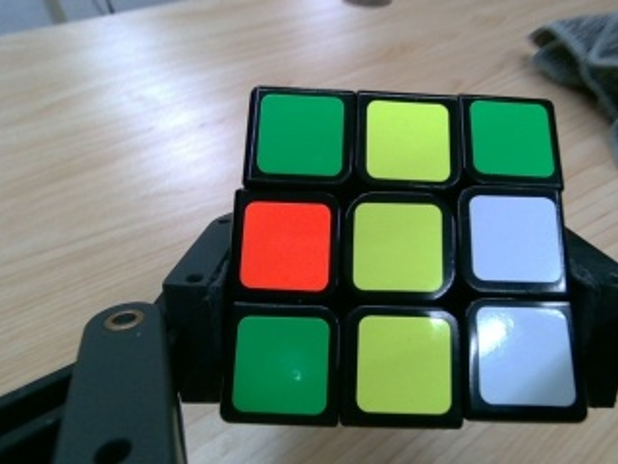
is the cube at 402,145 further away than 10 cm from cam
no
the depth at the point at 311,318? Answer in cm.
7.3 cm
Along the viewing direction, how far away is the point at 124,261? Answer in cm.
19.0 cm
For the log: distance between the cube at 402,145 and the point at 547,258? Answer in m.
0.032 m
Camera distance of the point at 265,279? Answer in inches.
3.0 in
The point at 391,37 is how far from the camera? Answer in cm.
34.2 cm
